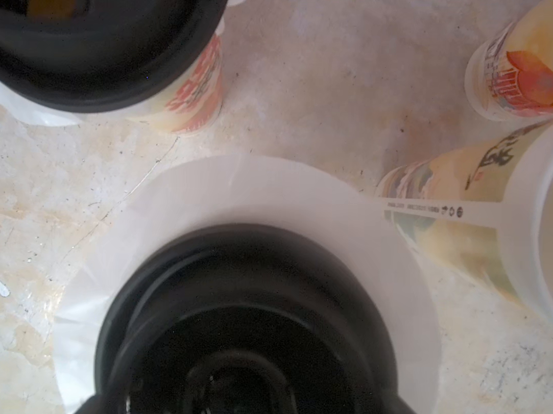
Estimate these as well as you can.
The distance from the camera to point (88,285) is 10.2 centimeters.
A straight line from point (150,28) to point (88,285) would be 7.3 centimeters long.
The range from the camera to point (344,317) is 9.4 centimeters.
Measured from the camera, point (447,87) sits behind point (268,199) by 18.8 centimeters.
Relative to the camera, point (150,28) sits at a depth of 9.0 centimeters.
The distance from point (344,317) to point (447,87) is 25.5 centimeters.
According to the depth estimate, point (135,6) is 8.4 centimeters from the camera.
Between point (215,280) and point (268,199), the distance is 2.9 centimeters.
